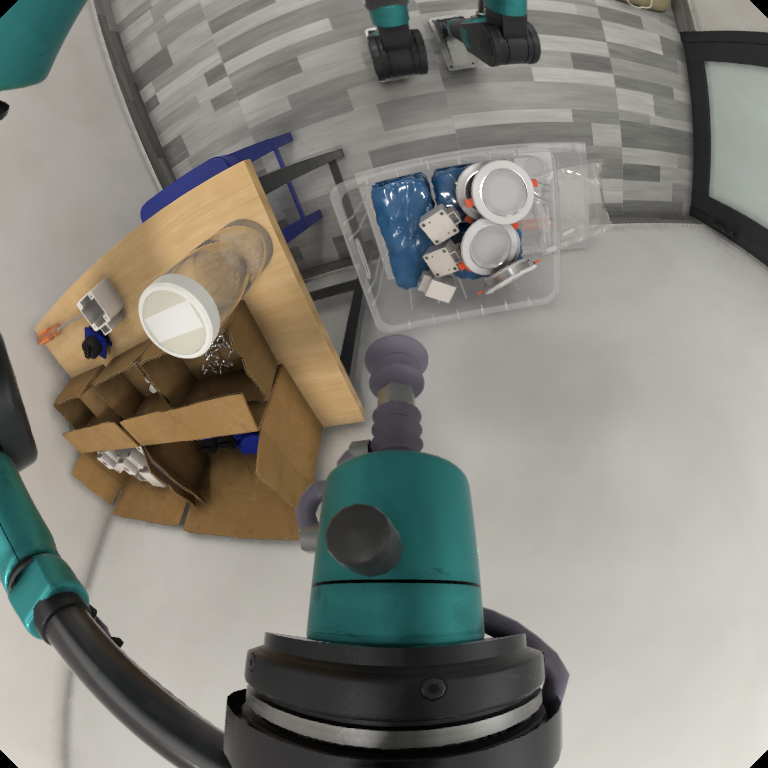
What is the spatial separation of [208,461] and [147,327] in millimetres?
411

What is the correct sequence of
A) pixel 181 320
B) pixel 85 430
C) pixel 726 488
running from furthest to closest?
pixel 85 430
pixel 726 488
pixel 181 320

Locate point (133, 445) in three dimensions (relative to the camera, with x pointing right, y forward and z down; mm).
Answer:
(-401, 395, 98)

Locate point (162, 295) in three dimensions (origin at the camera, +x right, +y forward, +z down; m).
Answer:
(-0.152, 0.177, -0.061)

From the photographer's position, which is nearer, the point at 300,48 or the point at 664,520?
the point at 664,520

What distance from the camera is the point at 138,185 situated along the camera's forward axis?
0.649 meters

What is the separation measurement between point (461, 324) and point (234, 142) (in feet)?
3.047

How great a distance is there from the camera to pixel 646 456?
32.0 centimetres

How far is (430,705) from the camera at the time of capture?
26 millimetres

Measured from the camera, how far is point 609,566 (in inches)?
9.90

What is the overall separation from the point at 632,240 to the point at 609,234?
8.2cm

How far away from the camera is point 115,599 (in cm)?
34.6

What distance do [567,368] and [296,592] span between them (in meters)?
0.521

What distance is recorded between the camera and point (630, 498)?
0.294 meters

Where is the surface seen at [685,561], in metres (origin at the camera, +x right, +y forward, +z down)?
(0.349, 0.209, 0.205)

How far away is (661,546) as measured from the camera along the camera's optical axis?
0.237 meters

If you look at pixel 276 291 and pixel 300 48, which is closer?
pixel 276 291

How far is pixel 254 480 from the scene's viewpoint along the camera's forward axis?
469 millimetres

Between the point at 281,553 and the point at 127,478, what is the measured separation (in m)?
0.497

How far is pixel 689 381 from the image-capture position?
361 mm

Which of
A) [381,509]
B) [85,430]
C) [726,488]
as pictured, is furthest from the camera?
[85,430]

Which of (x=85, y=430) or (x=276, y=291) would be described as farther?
(x=85, y=430)

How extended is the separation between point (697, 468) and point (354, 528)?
493 mm
